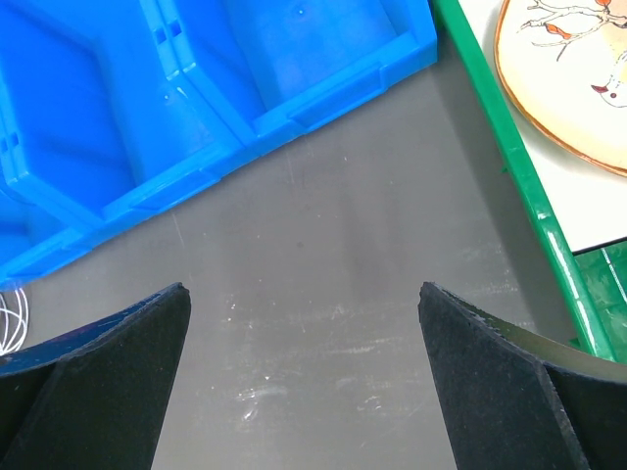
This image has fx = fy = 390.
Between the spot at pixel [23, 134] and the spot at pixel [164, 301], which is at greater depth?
Between the spot at pixel [164, 301] and the spot at pixel [23, 134], the one that lies farther from the camera is the spot at pixel [23, 134].
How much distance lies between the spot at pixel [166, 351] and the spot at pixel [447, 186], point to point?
Measured point to point, the spot at pixel [166, 351] and the spot at pixel [447, 186] are 9.4 in apart.
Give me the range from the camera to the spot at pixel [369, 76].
Relative to the camera, the spot at pixel [369, 76] sits at a depth of 10.4 in.
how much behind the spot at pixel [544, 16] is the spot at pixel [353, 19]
The additional distance from the camera to the spot at pixel [353, 19], beyond the spot at pixel [544, 16], is 2.6 in.
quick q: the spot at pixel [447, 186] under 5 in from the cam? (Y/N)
N
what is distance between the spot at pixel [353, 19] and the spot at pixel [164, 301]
Between the spot at pixel [353, 19] and the spot at pixel [164, 301], the distance is 11.7 in.
